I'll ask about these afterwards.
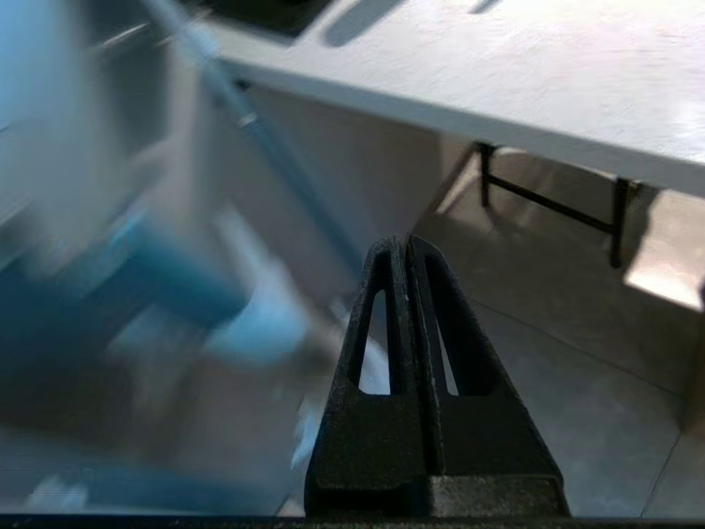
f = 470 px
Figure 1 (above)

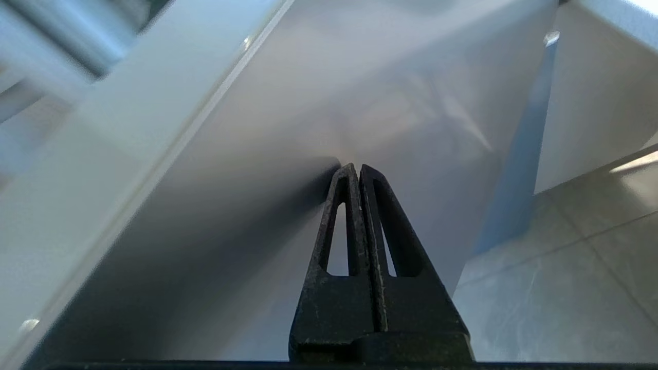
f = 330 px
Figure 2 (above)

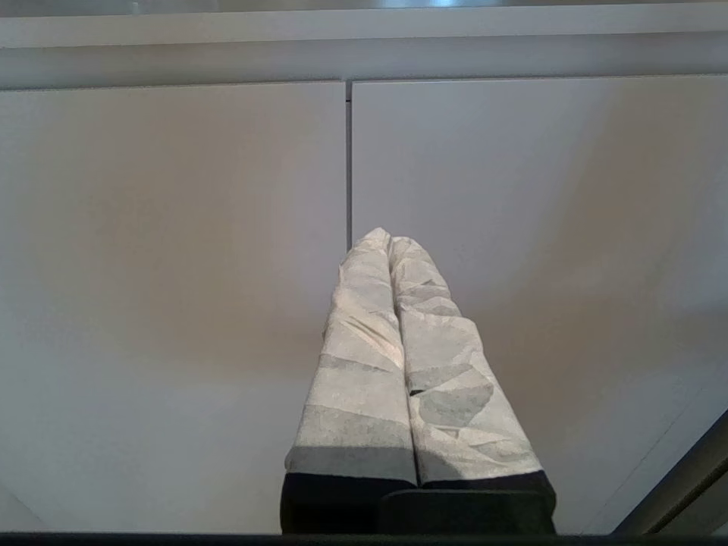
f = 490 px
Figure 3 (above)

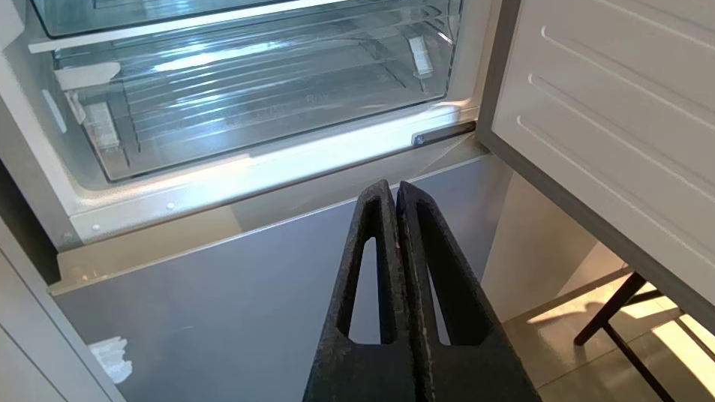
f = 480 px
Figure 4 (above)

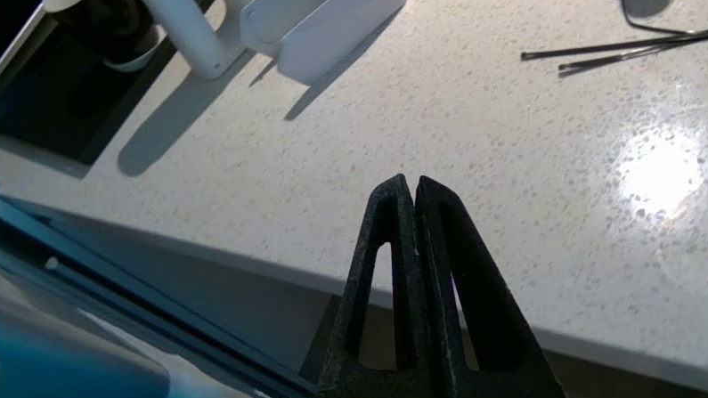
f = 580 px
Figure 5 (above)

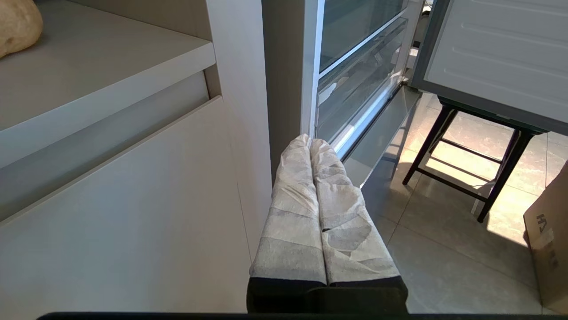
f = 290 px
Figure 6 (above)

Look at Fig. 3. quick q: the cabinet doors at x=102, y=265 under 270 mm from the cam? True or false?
false
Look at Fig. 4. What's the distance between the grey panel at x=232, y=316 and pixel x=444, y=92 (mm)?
411 mm
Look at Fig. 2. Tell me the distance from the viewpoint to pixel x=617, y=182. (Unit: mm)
995 mm
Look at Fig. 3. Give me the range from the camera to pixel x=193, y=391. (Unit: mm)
534 mm
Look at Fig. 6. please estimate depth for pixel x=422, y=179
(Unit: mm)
1549 mm
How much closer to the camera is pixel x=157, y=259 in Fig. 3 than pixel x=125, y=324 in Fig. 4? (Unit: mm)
137 mm
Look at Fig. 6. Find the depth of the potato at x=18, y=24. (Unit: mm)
219 mm
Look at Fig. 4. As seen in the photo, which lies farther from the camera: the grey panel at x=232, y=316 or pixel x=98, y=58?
the grey panel at x=232, y=316
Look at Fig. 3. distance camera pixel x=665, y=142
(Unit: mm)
341 mm
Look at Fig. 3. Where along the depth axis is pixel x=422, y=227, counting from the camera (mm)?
388 mm
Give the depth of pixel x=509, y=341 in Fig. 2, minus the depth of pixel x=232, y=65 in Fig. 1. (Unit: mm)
300 mm
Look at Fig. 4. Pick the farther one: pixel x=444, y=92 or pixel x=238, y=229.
pixel x=444, y=92
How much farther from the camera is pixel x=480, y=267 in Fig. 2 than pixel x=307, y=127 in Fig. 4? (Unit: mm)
455 mm
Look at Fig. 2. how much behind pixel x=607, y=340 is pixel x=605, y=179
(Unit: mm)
157 mm
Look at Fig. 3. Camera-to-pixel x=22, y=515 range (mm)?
752 mm
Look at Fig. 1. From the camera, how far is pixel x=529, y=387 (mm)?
1076 mm
